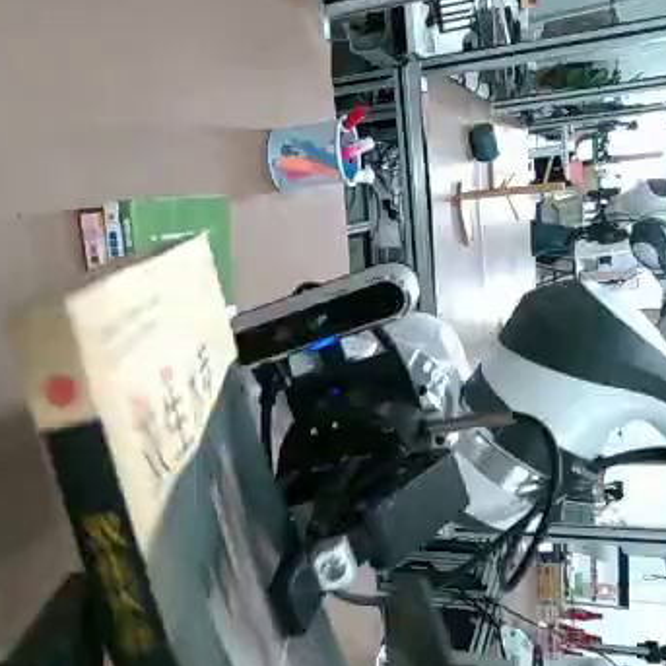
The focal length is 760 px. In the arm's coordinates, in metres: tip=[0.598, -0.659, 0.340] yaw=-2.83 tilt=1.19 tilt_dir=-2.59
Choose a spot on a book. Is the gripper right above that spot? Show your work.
Book: at (193, 527)
Where the gripper would land: (214, 600)
Error right in the image ≈ -0.004 m
Error up in the image ≈ 0.016 m
Image right, in the arm's axes = (cos(yaw), sin(yaw)) = (cos(-2.83), sin(-2.83)) = (-0.952, -0.307)
Image up, in the arm's axes = (-sin(yaw), cos(yaw)) = (0.307, -0.952)
Move = error right · image right + error up · image up = -0.004 · (-0.952, -0.307) + 0.016 · (0.307, -0.952) = (0.009, -0.014) m
Goal = tip + move = (0.598, -0.659) + (0.009, -0.014) = (0.607, -0.673) m
Distance to move = √(0.009² + (-0.014)²) = 0.017 m
Lined up (within 0.02 m)? 0.017 < 0.02, so yes
